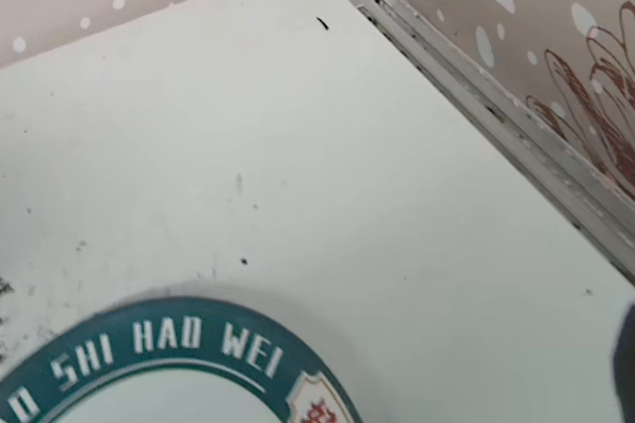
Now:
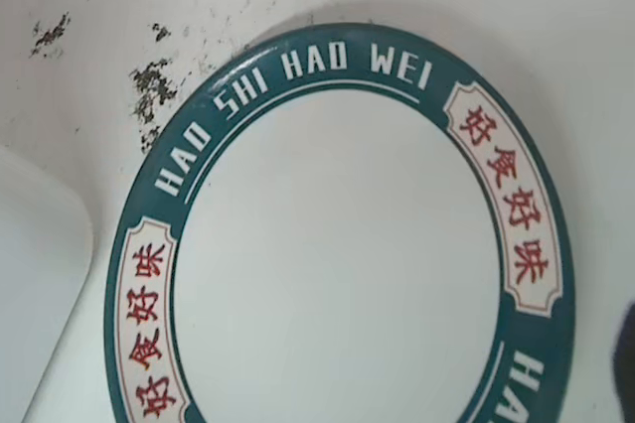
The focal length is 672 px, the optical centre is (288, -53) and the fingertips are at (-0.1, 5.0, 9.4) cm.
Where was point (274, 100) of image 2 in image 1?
[117, 374]
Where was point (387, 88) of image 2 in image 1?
[234, 373]
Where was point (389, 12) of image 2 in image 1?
[246, 295]
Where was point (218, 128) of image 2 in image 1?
[49, 399]
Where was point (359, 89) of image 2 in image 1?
[206, 371]
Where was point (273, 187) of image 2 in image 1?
out of view
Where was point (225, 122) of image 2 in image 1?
[58, 393]
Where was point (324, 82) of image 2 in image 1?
[172, 360]
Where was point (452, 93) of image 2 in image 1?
[298, 384]
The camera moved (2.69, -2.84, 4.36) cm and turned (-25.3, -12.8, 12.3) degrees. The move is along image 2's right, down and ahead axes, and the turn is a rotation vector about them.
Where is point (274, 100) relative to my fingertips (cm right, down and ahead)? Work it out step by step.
Match in image 1: (117, 374)
Lens distortion: small, but non-square pixels can throw off triangulation
Depth ≈ 29.8 cm
Right of the camera ≈ -0.6 cm
Down from the camera ≈ 6.4 cm
From the fingertips = (right, down, depth) - fingertips = (-0.6, 6.4, 29.8) - (-0.1, 5.0, 9.4) = (-0.5, 1.4, 20.4) cm
If I closed now, would that point be between the fingertips? no
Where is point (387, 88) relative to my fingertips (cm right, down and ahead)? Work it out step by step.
Match in image 1: (234, 373)
Lens distortion: small, but non-square pixels can throw off triangulation
Depth ≈ 27.9 cm
Right of the camera ≈ 4.1 cm
Down from the camera ≈ 5.5 cm
From the fingertips = (right, down, depth) - fingertips = (4.1, 5.5, 27.9) - (-0.1, 5.0, 9.4) = (4.2, 0.5, 18.5) cm
If I closed now, would that point be between the fingertips? no
